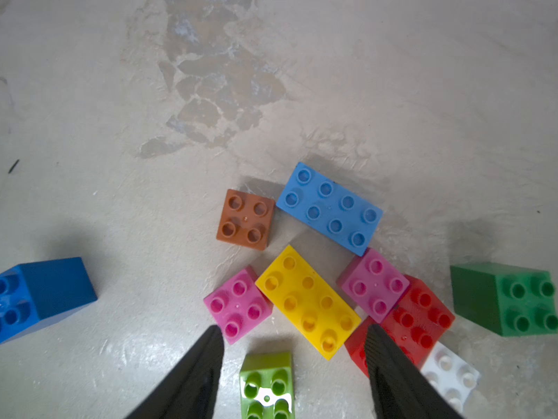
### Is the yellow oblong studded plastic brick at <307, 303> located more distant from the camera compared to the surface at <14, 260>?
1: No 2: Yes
1

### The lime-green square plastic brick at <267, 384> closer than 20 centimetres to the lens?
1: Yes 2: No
1

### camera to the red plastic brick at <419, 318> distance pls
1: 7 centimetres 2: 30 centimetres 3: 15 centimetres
3

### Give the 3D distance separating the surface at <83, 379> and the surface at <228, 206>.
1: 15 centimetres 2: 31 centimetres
1

